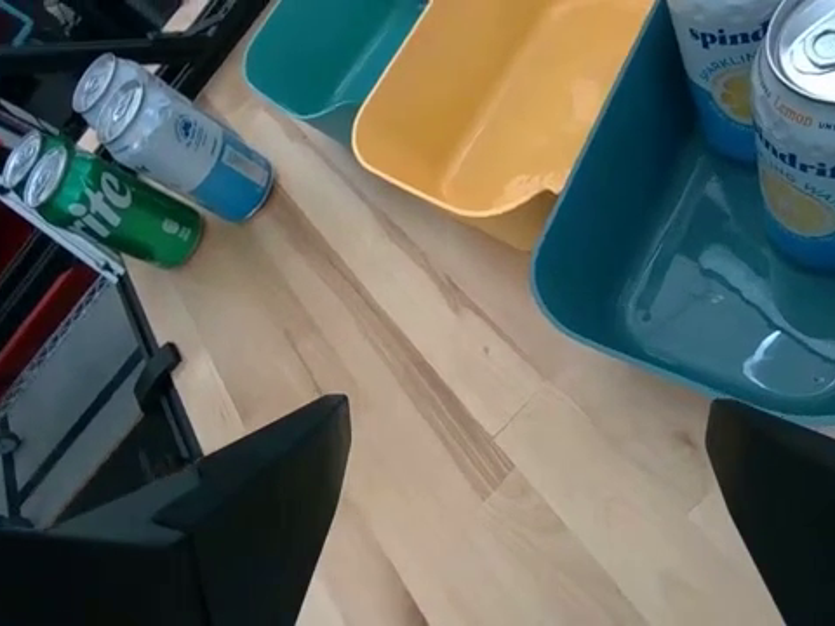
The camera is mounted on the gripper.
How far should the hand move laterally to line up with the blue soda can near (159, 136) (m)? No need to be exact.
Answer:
left by 0.24 m
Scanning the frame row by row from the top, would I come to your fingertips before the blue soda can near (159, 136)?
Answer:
no
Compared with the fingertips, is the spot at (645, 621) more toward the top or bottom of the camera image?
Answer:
bottom
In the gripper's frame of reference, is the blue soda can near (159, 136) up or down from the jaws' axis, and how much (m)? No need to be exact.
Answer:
up by 0.04 m
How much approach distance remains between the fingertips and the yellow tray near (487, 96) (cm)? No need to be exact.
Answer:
around 32 cm
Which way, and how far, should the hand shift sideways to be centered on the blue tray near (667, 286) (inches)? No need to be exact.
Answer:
right by 3 in
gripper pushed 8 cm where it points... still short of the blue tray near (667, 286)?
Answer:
yes
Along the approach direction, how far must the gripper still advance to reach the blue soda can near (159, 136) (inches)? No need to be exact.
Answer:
around 13 in
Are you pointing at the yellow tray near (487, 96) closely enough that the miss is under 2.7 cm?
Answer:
no
